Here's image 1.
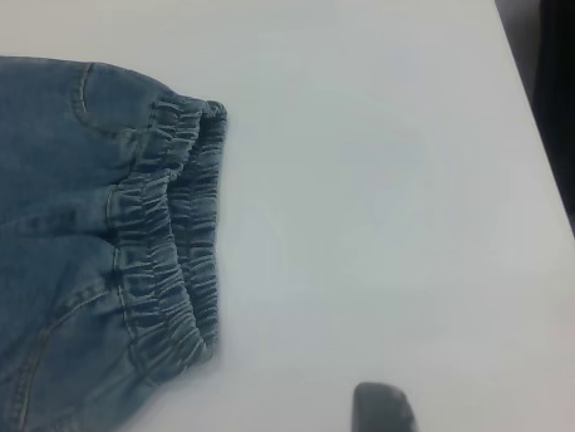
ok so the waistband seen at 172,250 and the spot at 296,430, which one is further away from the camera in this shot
waistband seen at 172,250
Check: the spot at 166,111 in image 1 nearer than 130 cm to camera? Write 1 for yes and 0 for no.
1
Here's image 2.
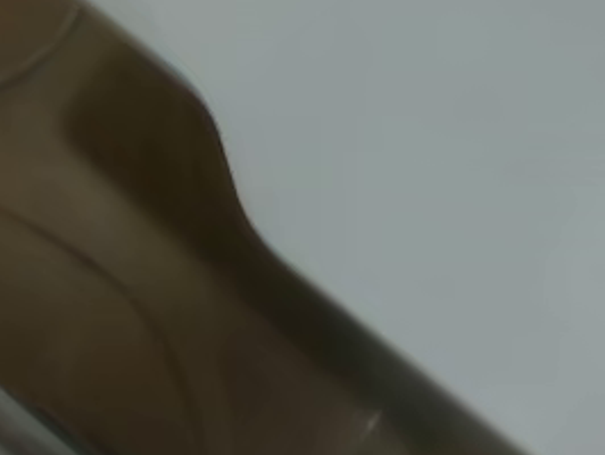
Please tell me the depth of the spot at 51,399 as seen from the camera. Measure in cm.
127.3
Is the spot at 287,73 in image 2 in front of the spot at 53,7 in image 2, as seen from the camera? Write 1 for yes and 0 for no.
1
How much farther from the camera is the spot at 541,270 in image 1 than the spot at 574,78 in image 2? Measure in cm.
7.5
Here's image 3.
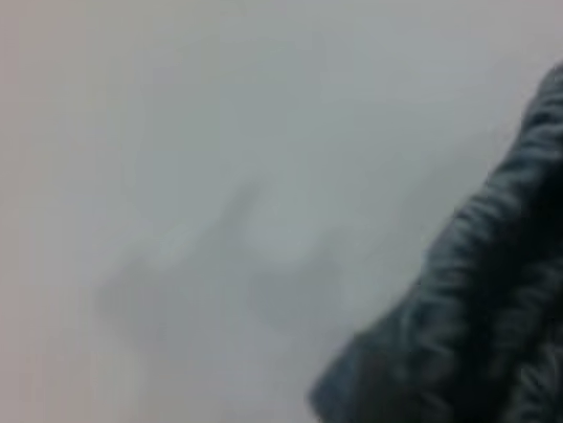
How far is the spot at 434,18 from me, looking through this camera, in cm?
28.0
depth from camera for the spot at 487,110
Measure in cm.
25.1
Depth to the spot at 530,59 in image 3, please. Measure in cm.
25.0
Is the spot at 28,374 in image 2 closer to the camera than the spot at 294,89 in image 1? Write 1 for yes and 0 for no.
0
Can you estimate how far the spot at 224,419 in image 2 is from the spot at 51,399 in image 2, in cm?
16.2
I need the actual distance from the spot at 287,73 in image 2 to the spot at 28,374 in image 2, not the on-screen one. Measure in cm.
92.5
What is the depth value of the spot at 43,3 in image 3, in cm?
45.0
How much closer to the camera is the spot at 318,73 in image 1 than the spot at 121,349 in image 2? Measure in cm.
68.8
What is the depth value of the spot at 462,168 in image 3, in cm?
24.8
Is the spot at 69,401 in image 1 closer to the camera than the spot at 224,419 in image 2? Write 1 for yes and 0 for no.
1
